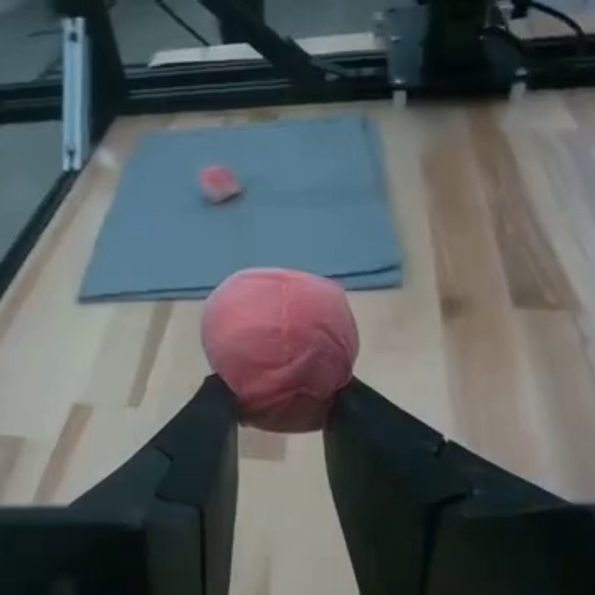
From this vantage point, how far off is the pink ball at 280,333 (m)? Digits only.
0.096

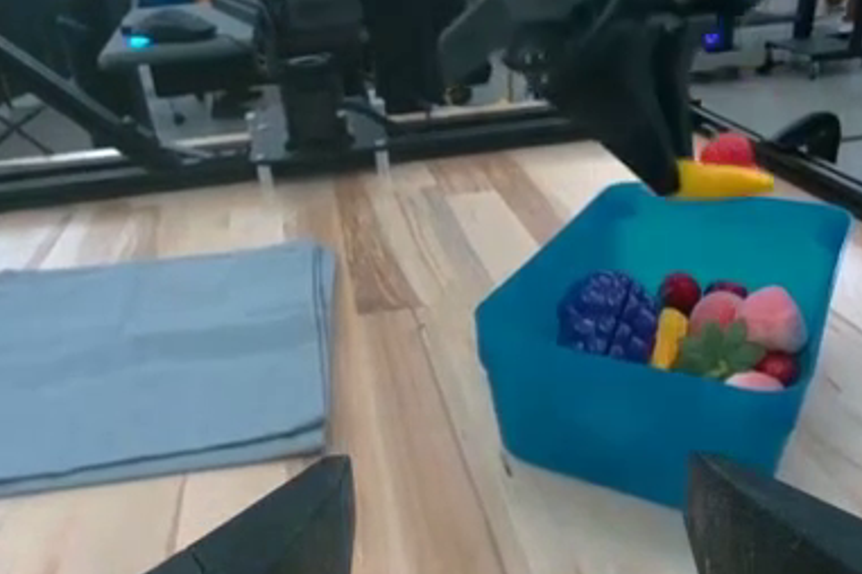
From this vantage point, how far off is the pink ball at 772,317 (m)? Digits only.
0.334

